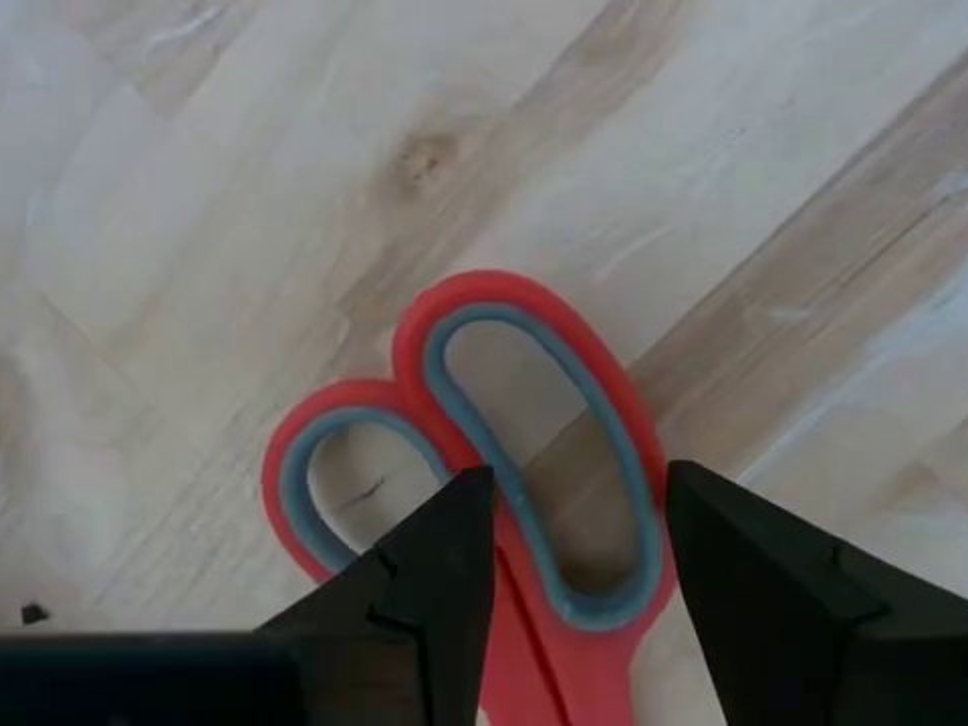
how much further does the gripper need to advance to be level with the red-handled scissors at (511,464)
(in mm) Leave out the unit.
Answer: 15
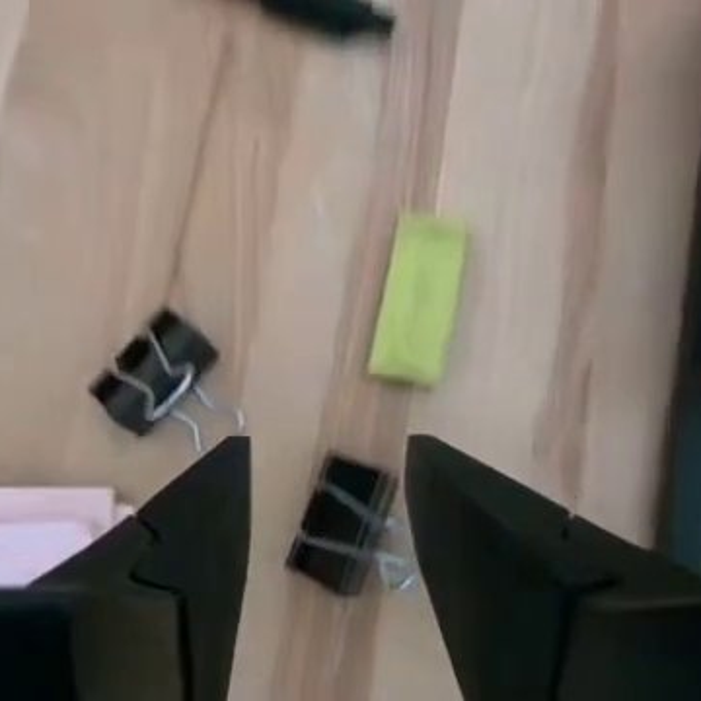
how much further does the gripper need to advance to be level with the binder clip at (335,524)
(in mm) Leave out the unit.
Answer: 38
